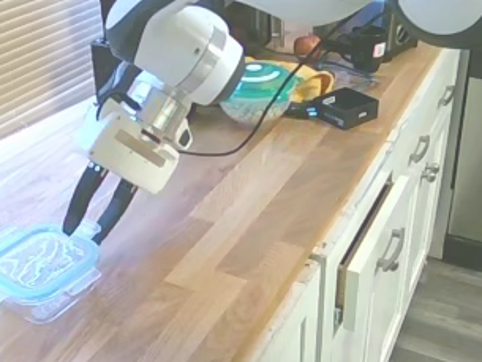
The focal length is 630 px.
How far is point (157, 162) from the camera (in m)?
0.892
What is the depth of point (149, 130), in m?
0.833
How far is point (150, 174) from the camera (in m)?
0.887
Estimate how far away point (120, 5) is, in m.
0.725
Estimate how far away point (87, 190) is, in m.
0.808
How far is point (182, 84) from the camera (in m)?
0.754
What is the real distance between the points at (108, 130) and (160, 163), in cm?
14.5
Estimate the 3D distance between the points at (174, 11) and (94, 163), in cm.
23.9
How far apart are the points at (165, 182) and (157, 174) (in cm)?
2.8
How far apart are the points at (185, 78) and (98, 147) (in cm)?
13.9
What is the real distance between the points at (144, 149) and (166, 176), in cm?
8.0
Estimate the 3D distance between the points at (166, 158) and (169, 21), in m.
0.251
